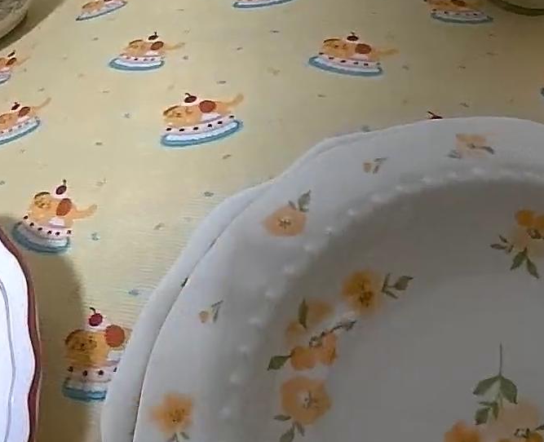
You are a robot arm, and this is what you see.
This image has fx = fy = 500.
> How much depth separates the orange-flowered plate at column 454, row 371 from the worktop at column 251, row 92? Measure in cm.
10.0 cm
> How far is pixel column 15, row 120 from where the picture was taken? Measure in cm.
26.0 cm
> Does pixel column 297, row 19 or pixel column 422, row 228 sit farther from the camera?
pixel column 297, row 19
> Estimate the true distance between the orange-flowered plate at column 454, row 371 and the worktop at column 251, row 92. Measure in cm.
15.8 cm
